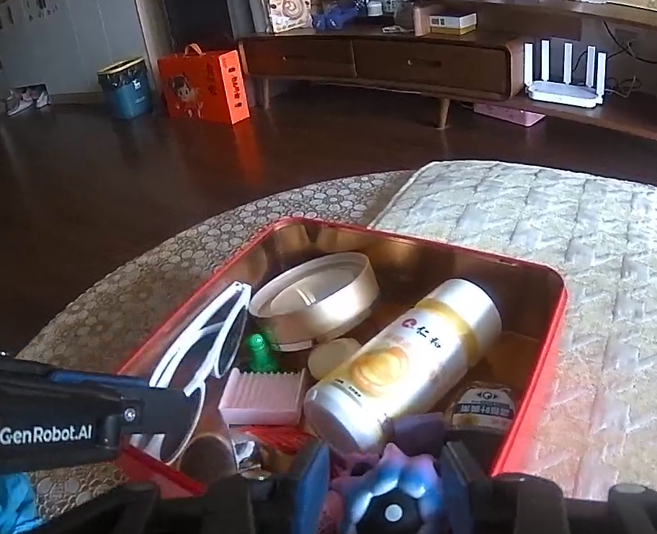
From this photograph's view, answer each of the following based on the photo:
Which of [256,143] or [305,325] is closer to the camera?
[305,325]

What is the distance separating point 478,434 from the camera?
229 mm

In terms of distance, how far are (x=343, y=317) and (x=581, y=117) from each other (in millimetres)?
1428

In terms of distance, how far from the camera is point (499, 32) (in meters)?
1.533

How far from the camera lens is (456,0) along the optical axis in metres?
1.495

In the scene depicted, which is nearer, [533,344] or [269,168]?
[533,344]

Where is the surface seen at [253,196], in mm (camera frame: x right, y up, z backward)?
(-228, 214, -1603)

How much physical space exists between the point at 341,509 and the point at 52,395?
118mm

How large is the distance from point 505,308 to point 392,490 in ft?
0.463

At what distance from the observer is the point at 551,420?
25.1cm

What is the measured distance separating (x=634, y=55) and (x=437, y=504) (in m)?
1.777

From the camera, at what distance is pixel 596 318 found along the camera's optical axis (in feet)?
1.002

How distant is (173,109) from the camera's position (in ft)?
7.731

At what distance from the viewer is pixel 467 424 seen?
23.4 centimetres

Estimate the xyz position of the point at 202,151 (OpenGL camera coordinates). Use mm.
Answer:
(-484, 443, -1983)

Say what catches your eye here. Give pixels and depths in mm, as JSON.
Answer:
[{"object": "purple-blue toy", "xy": [395, 507], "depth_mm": 173}, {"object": "pink ridged block", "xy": [265, 395], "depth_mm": 269}, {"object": "round gold tin", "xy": [319, 298], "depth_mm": 291}, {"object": "yellow-and-white bottle", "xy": [405, 363], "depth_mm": 238}, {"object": "red tin box", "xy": [546, 356], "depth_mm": 214}]

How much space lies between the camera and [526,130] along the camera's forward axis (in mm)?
1697

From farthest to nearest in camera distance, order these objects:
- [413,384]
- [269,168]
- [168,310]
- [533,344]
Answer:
[269,168], [168,310], [533,344], [413,384]
